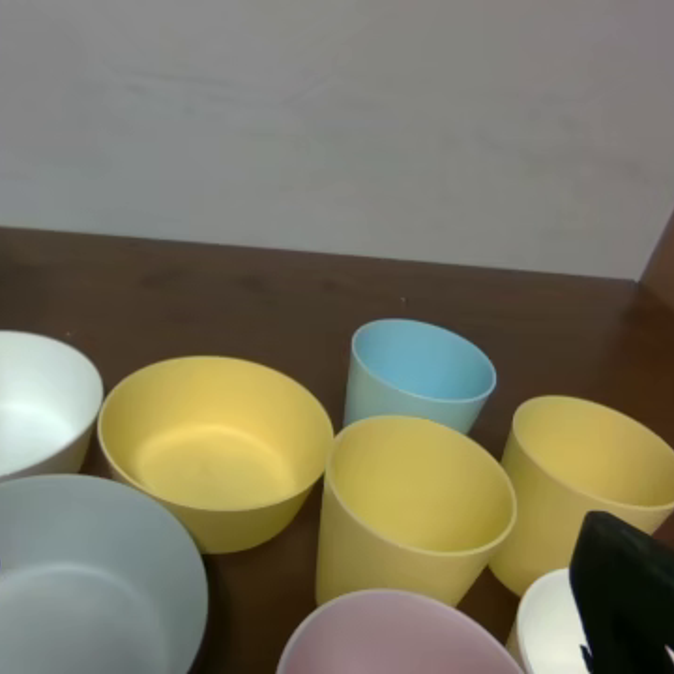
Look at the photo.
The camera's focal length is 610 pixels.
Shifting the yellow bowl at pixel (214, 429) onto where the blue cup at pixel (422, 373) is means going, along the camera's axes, 12 centimeters to the right, 3 centimeters up and 1 centimeter back.
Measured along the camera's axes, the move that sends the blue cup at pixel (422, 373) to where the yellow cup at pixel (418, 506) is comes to 2 centimeters to the left, 6 centimeters down and 7 centimeters back.
